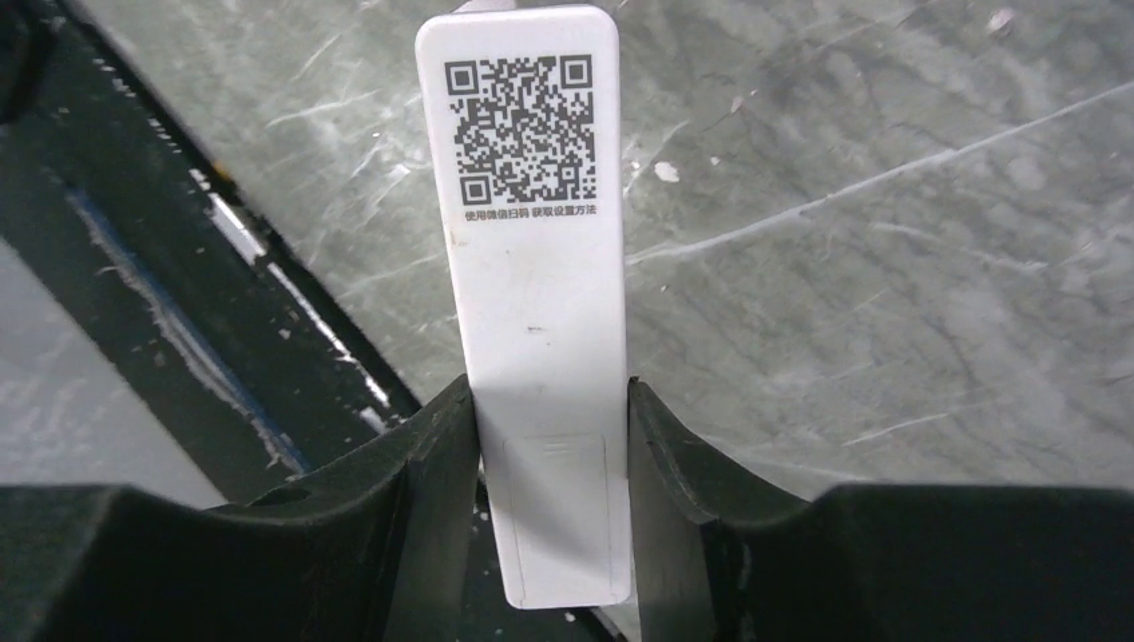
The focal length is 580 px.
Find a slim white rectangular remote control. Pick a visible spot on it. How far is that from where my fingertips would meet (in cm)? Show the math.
Where the fingertips would meet: at (555, 391), depth ≈ 14.9 cm
Slim white rectangular remote control: at (518, 67), depth ≈ 9.8 cm
Forward = object depth - fingertip depth = 9.8 - 14.9 = -5.1 cm
Right of the fingertips ≈ -0.4 cm
Down from the fingertips ≈ -6.1 cm
Total distance = √(forward² + right² + down²) = √((-5.1)² + (-0.4)² + (-6.1)²) = 8.0 cm
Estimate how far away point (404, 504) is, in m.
0.075
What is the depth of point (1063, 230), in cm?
15.7
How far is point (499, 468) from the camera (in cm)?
13.5
